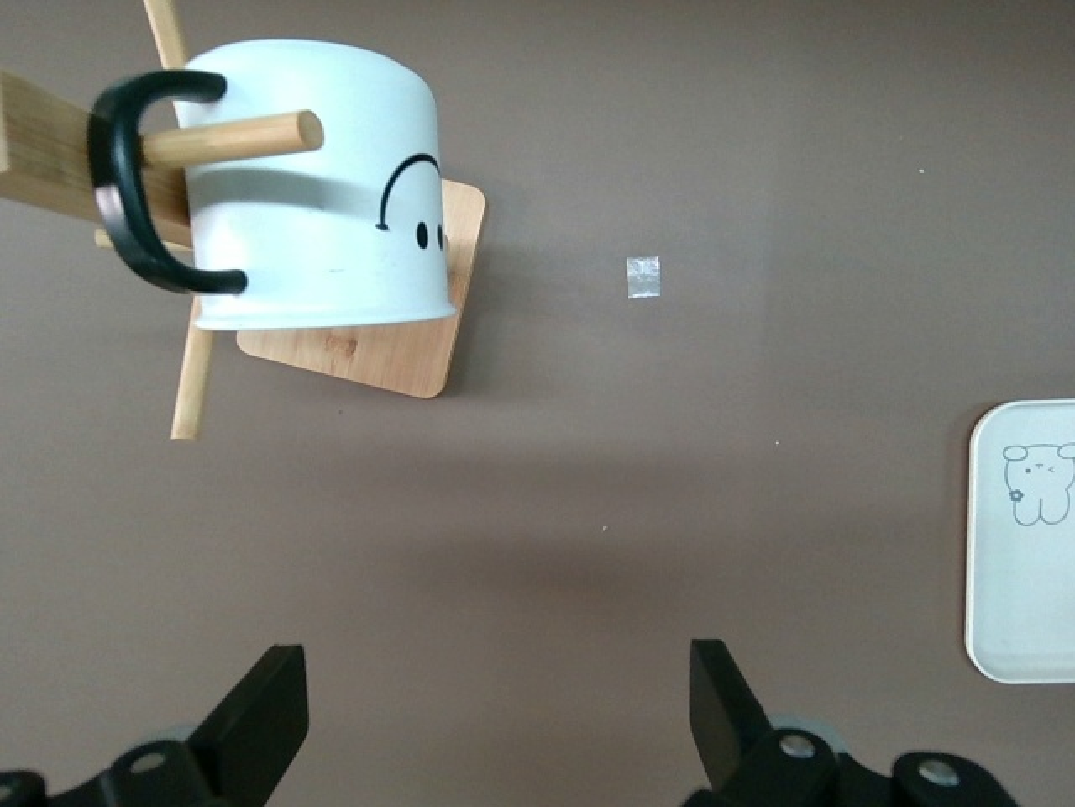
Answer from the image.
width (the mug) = 4.2 inches
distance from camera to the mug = 8.1 inches
